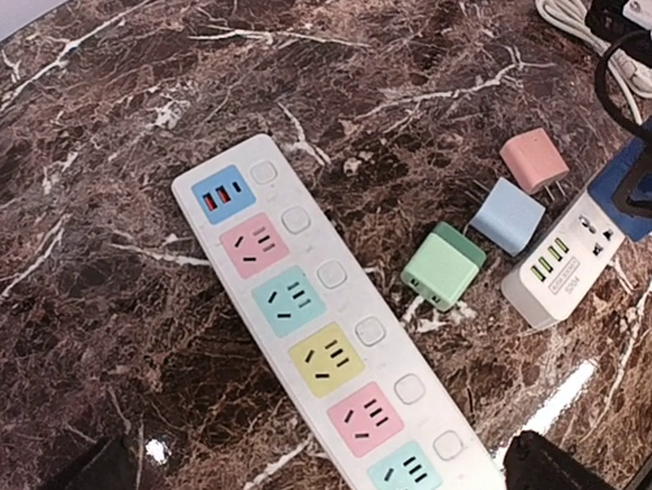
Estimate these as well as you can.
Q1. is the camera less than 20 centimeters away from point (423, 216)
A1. No.

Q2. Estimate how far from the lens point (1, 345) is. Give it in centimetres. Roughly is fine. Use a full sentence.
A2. Point (1, 345) has a depth from the camera of 27 centimeters.

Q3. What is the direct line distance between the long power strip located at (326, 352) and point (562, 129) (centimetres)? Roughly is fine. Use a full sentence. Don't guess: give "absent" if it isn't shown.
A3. The Euclidean distance from the long power strip located at (326, 352) to point (562, 129) measures 29 centimeters.

